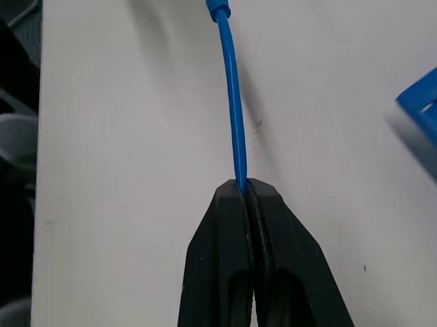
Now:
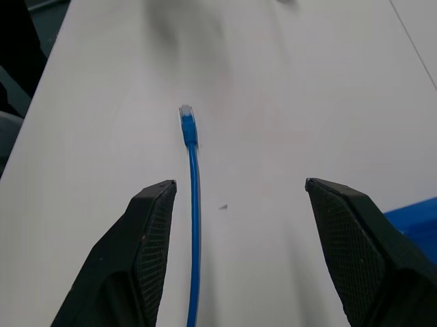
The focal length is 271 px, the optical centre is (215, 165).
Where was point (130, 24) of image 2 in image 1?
out of view
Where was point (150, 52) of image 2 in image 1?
out of view
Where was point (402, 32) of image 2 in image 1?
out of view
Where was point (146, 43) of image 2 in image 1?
out of view
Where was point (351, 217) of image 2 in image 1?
on the gripper
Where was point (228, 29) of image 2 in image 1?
out of view
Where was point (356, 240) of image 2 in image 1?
on the gripper
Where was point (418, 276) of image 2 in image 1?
on the gripper
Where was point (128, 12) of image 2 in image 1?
out of view
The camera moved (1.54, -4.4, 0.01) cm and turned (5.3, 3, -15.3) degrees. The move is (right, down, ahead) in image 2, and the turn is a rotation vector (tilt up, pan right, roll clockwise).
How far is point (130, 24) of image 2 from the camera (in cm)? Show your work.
Match in image 1: out of view, so can't triangulate
Estimated depth: about 28.6 cm
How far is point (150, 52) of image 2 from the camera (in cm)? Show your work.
Match in image 1: out of view, so can't triangulate
Estimated depth: about 26.8 cm
